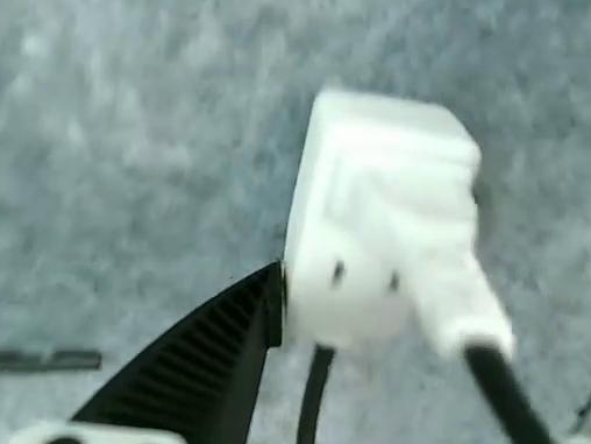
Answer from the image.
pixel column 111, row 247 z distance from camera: 125 mm.
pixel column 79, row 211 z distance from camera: 118 mm.
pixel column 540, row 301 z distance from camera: 138 mm.
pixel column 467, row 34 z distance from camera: 96 mm.
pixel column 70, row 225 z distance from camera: 120 mm.
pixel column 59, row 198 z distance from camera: 116 mm.
